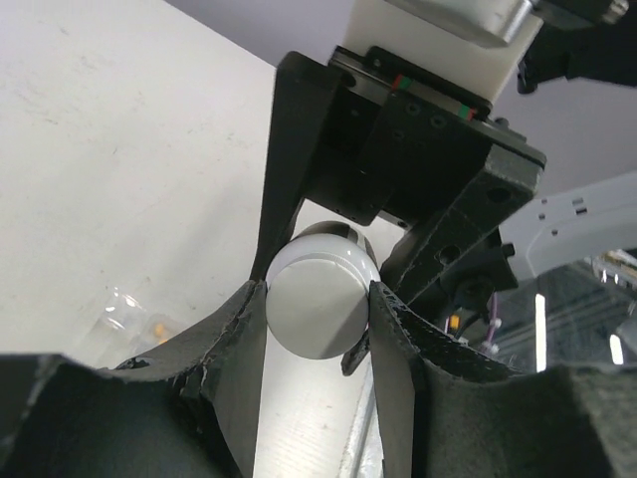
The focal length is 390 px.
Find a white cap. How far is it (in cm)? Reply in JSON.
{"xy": [319, 276], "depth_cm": 14.2}
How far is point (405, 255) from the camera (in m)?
0.171
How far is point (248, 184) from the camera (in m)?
0.466
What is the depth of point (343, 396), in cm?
38.1
